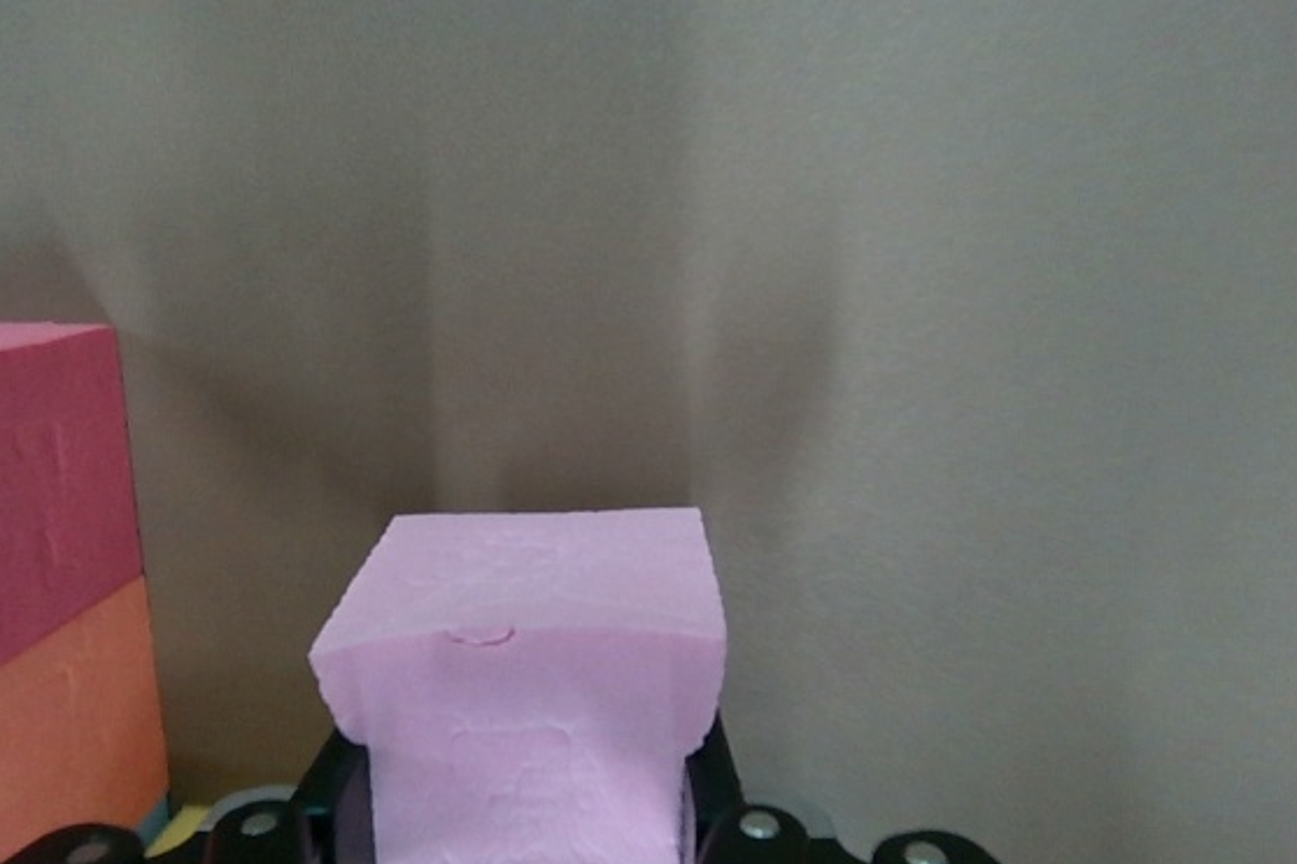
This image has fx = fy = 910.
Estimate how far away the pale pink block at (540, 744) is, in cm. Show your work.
Real size: about 4.9 cm
Edge pixels: (370, 748), (698, 742)
Size in the image = sqrt((698 - 370)^2 + (748 - 742)^2) = 328 px
Depth = focal length * real size / size in the image = 910 * 4.9 / 328 = 13.6 cm
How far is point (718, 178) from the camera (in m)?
0.179
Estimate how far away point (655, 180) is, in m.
0.181
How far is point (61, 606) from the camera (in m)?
0.187
